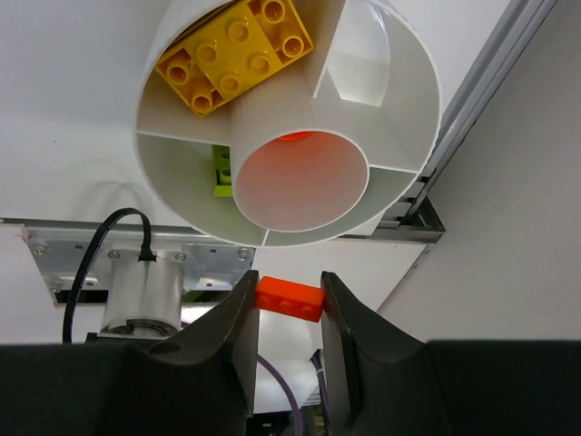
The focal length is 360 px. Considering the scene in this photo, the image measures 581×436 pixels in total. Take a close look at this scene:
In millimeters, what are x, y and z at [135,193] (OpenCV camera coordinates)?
(-136, -25, 300)

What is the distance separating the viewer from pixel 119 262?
316mm

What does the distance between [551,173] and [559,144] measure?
2.2 cm

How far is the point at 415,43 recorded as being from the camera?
0.498 feet

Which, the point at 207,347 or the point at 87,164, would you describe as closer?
the point at 207,347

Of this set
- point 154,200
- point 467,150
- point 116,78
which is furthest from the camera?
point 467,150

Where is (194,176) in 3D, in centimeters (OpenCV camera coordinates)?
(-6.4, -2.9, 22.2)

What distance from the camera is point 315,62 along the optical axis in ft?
0.50

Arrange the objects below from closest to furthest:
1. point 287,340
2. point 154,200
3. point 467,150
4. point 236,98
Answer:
1. point 236,98
2. point 154,200
3. point 467,150
4. point 287,340

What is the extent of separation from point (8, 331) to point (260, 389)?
442 millimetres

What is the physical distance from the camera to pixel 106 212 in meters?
0.31

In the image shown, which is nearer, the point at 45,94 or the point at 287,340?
the point at 45,94

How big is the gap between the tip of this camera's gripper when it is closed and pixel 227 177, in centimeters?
8.6

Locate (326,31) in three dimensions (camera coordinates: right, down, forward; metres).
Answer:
(0.012, -0.077, 0.143)

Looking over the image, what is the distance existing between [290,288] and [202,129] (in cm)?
9.1

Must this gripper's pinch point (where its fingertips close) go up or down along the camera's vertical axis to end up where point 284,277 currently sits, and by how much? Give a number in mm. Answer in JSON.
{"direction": "down", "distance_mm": 42}

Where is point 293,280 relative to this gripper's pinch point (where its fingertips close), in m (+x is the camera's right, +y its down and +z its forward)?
(-0.001, 0.047, 0.275)

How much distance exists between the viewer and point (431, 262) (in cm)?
41.5

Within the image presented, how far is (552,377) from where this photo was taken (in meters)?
0.03

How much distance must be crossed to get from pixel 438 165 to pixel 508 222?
0.311 ft

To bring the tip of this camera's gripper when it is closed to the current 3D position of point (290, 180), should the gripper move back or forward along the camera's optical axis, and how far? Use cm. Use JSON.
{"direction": "forward", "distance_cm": 4.2}

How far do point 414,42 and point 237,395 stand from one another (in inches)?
5.97

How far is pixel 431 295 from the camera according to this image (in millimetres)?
414

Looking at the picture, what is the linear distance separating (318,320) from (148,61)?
118 mm

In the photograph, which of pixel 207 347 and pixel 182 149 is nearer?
pixel 207 347

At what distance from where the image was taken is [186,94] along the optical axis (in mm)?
162

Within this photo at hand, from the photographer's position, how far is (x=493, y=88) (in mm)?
316
